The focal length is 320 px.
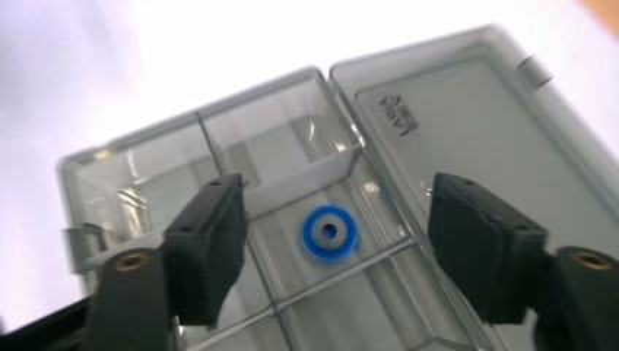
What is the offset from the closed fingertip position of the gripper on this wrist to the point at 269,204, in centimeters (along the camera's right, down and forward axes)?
(-2.9, 0.6, 4.9)

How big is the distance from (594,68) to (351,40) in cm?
17.1

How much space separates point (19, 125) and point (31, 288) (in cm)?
10.0

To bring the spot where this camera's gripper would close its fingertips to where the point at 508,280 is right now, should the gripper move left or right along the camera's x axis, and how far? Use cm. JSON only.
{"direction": "right", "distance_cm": 3.4}

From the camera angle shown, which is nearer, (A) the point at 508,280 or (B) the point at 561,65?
(A) the point at 508,280

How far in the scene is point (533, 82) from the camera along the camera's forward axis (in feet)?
0.665

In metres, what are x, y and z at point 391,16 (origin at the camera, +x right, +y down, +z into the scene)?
(0.061, -0.116, 0.230)

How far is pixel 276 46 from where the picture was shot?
8.53 inches

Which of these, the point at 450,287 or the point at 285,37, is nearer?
the point at 450,287

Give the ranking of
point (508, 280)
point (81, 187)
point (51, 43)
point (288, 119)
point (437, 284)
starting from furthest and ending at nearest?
point (51, 43) → point (288, 119) → point (437, 284) → point (81, 187) → point (508, 280)

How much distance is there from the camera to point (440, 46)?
0.208 m

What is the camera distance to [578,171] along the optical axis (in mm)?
184

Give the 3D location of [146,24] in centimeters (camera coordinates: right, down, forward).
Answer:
(-11.3, -10.7, 22.1)

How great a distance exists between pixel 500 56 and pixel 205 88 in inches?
7.75

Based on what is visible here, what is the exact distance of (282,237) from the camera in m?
0.171

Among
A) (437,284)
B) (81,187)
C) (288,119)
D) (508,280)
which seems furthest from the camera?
(288,119)

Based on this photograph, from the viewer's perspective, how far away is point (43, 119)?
19.2 centimetres

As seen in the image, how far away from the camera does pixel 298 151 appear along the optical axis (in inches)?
7.42

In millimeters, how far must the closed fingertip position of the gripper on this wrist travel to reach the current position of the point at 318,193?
67

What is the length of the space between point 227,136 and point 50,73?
130 mm

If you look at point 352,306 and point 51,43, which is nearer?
point 352,306

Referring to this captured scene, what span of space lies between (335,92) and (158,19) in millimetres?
146

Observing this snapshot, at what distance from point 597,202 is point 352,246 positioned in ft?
0.473

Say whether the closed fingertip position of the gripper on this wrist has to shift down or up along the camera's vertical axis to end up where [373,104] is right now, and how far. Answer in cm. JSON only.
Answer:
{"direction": "up", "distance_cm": 5.0}

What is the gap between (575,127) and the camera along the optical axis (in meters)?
0.191

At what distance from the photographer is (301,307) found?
160 millimetres

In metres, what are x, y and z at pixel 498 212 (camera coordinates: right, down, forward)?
(0.043, 0.008, 0.072)
